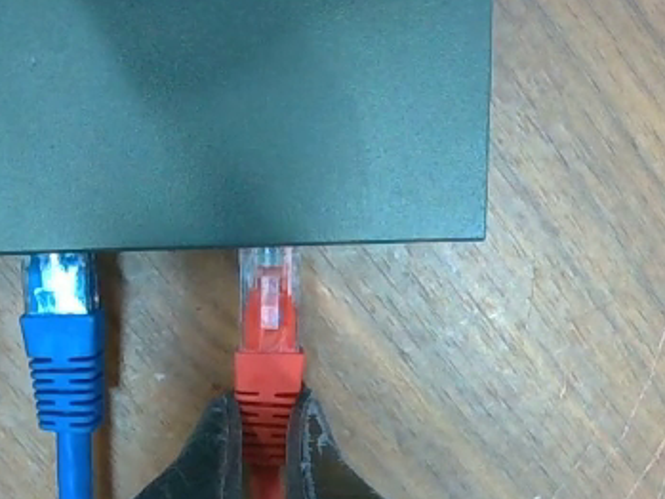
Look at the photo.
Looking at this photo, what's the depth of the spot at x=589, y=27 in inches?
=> 6 in.
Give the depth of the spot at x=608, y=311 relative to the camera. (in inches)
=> 6 in.
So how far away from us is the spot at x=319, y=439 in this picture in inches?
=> 5 in.
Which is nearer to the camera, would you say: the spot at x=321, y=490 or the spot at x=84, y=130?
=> The spot at x=321, y=490.
